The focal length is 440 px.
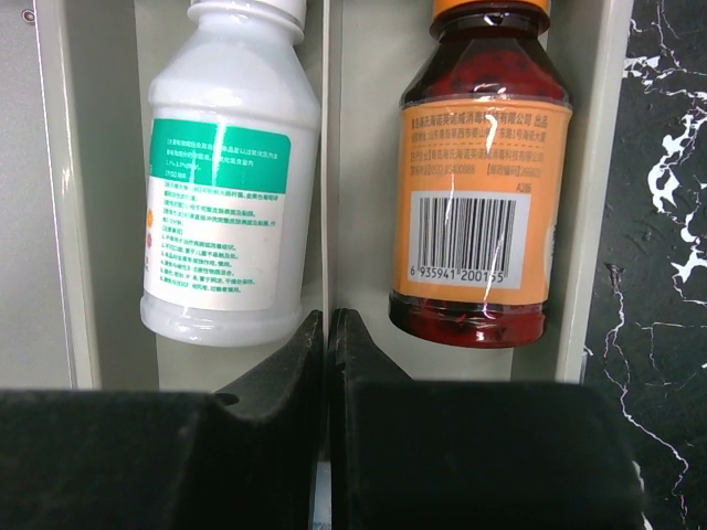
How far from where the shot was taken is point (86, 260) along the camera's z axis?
149 mm

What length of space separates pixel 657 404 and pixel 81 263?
1.051 feet

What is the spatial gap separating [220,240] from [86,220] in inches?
2.68

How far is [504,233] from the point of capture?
0.125 meters

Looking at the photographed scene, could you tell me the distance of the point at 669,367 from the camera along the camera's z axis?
26.4cm

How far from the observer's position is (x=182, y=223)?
0.373ft

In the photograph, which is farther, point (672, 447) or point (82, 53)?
point (672, 447)

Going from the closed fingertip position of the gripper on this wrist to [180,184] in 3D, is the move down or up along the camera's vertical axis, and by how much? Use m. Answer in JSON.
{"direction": "up", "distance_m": 0.039}

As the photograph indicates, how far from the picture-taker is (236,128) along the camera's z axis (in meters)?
0.112

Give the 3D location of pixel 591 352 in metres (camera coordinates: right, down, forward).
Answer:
(0.145, 0.051, 0.264)

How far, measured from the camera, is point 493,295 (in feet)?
0.414

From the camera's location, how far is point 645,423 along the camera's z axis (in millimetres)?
271

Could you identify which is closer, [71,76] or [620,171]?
[71,76]

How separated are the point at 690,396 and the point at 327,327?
26.3cm

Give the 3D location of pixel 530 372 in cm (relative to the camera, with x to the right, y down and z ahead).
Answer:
(6.9, 4.1, 17.0)

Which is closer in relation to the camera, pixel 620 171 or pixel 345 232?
pixel 345 232

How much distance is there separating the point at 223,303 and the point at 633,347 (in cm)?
25.5

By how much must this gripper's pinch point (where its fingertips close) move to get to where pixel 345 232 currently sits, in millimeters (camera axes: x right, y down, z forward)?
(5, -30, 8)

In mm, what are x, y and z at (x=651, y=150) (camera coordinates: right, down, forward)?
(166, -66, 241)

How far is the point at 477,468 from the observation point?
1.20 inches

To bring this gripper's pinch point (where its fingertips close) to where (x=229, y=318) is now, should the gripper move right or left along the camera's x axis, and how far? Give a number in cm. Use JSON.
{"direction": "left", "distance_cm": 2.5}

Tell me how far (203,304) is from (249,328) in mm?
14

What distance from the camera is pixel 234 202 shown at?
111 millimetres

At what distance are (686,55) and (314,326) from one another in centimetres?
25.4

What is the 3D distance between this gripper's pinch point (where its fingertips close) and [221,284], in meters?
0.045

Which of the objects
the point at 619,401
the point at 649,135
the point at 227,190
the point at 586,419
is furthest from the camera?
the point at 619,401

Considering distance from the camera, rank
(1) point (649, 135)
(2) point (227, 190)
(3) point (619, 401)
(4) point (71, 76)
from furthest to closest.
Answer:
(3) point (619, 401), (1) point (649, 135), (4) point (71, 76), (2) point (227, 190)
